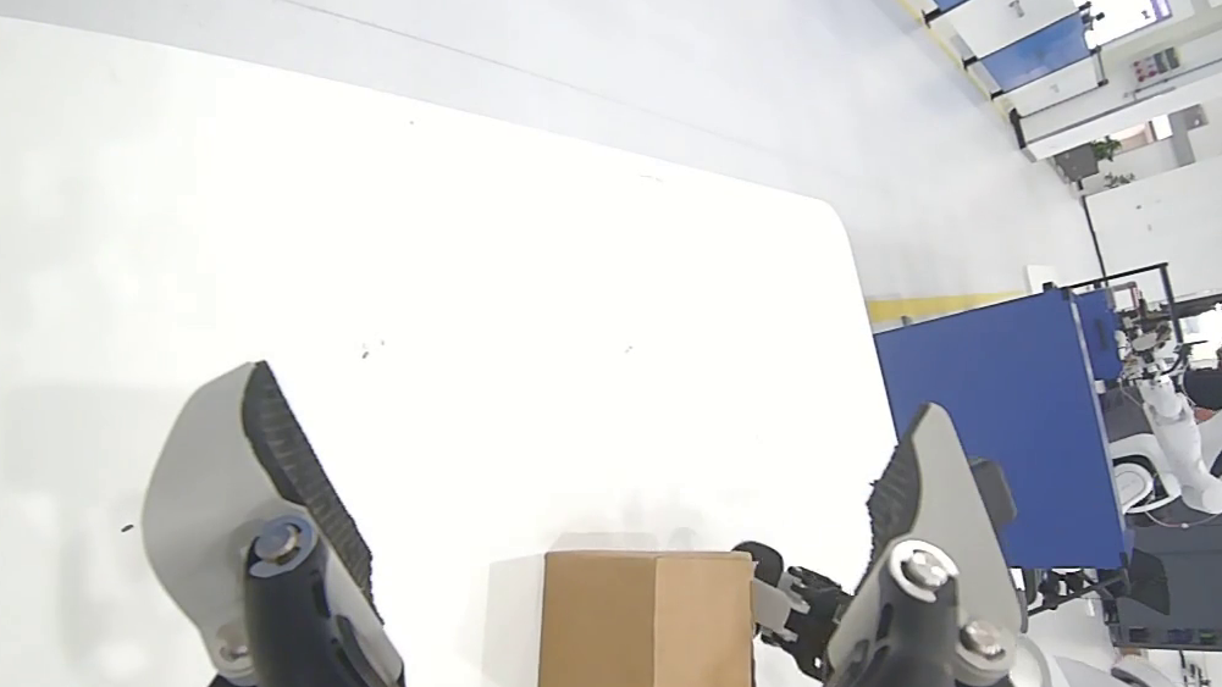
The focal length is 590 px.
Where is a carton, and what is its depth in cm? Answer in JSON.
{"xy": [647, 648], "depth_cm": 25.9}
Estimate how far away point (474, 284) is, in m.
0.317
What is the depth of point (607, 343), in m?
0.381
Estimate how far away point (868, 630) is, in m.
0.084
